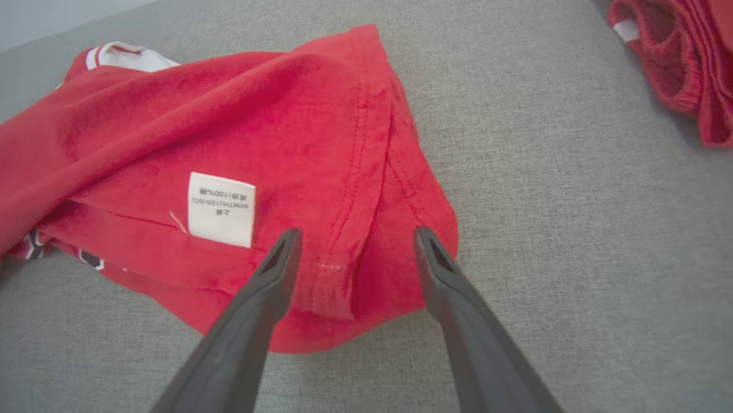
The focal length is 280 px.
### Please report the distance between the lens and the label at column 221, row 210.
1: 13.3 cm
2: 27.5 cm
1

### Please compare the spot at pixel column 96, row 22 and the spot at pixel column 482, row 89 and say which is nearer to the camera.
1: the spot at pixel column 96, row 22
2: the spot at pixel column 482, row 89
2

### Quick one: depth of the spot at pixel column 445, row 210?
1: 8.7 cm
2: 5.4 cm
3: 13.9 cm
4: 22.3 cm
3

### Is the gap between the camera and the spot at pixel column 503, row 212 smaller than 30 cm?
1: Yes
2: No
1

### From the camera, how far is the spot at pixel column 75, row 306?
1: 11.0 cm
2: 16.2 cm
2

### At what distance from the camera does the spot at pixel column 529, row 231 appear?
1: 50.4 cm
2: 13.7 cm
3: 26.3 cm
2

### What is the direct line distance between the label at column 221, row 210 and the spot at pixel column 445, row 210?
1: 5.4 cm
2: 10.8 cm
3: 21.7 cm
2

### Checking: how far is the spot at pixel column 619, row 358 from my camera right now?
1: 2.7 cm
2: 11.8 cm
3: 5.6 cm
2

